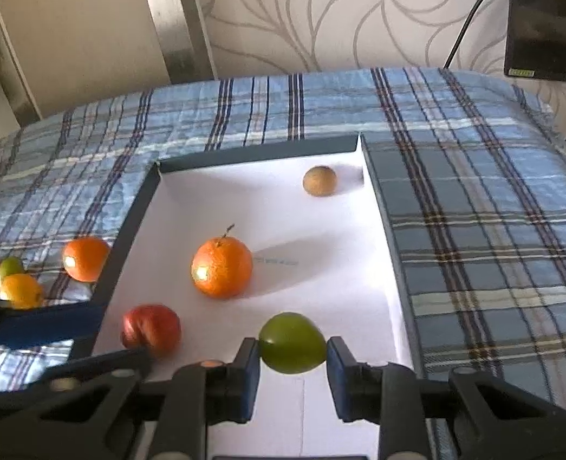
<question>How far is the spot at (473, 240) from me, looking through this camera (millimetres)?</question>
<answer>262mm</answer>
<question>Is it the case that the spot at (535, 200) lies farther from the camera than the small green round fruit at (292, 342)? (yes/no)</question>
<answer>Yes</answer>
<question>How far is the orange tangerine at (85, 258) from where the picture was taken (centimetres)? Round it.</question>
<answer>27cm</answer>
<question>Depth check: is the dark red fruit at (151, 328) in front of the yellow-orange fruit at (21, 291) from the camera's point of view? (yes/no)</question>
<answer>Yes</answer>
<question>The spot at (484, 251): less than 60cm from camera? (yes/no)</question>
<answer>Yes</answer>
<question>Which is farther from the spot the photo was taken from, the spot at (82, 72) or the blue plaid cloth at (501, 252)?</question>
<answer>The spot at (82, 72)</answer>
